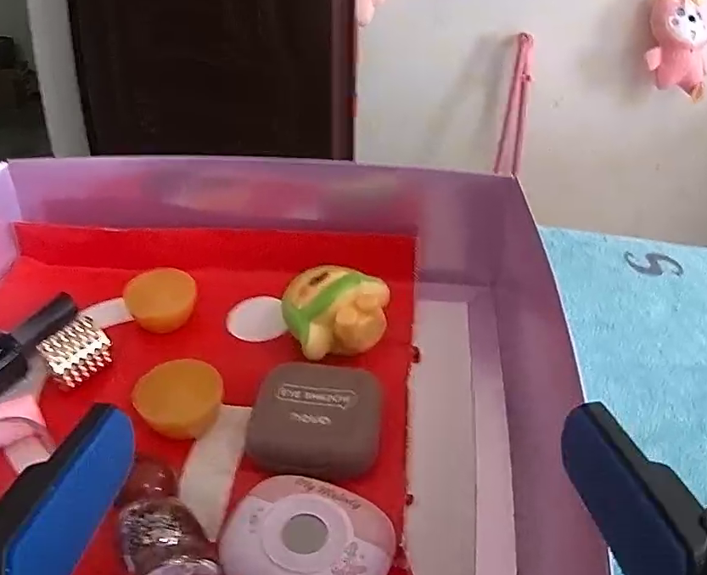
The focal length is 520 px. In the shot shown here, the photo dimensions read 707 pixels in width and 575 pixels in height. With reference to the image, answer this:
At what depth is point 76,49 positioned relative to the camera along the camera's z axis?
1124 millimetres

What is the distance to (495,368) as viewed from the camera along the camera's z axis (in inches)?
9.20

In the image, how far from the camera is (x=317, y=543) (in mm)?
139

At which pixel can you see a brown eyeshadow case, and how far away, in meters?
(314,417), 0.185 meters

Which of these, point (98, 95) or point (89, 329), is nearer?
point (89, 329)

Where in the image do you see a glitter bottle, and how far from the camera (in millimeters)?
(163,543), 134 millimeters

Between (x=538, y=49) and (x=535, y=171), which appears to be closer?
(x=538, y=49)

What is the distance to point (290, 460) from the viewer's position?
6.88 inches

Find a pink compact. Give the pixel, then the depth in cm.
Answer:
(307,548), 13.8 cm

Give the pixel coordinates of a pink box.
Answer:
(548, 348)

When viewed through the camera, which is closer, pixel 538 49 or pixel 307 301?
pixel 307 301

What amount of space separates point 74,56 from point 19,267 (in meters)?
1.189

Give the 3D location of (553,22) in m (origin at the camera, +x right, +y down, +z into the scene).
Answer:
(0.447, -0.578, 0.982)

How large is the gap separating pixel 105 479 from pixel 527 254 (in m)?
0.177

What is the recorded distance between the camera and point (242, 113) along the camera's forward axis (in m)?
0.984

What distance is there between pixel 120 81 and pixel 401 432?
1.207m

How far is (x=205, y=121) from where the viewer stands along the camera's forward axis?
3.416 ft

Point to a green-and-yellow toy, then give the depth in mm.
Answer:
(335, 313), 215 mm

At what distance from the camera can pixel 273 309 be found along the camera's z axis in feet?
0.860

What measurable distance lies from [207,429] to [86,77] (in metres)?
1.300

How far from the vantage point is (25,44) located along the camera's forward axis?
3230mm

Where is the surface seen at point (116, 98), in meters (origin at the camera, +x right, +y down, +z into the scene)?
(-0.590, -0.463, 1.139)
